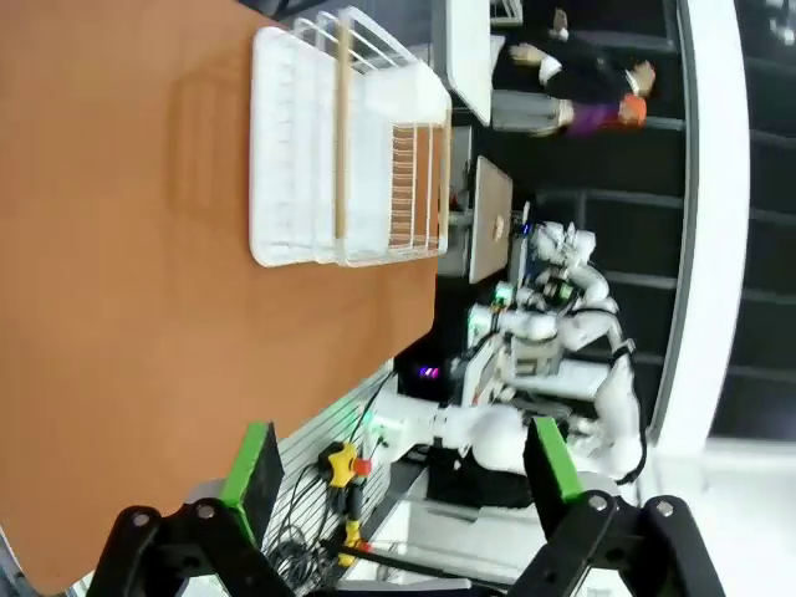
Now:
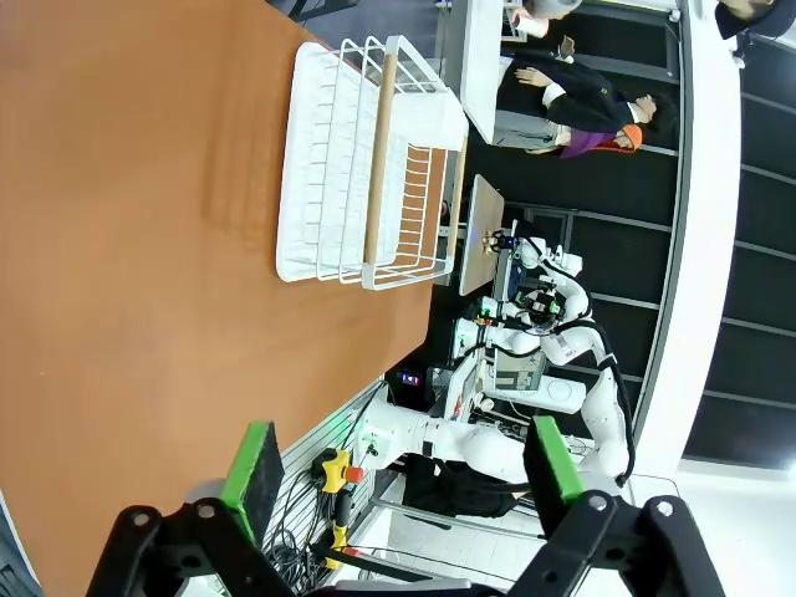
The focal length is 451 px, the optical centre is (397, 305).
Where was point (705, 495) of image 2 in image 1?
[733, 476]
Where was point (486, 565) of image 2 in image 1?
[511, 558]
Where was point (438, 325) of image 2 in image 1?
[452, 315]
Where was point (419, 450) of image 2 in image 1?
[431, 442]
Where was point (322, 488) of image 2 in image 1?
[330, 482]
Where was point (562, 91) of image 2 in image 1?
[558, 64]
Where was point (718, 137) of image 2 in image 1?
[724, 108]
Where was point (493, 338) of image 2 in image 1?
[506, 326]
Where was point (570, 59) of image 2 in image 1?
[564, 32]
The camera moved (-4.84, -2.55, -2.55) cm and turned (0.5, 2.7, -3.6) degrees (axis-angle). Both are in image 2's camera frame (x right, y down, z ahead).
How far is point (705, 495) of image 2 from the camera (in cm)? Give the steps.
Match in image 1: (733, 476)
Lens distortion: too large to triangulate
Depth by eye ≈ 365.0 cm
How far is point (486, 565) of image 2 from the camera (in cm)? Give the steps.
Match in image 1: (511, 558)
Lens distortion: too large to triangulate
Depth by eye ≈ 267.7 cm
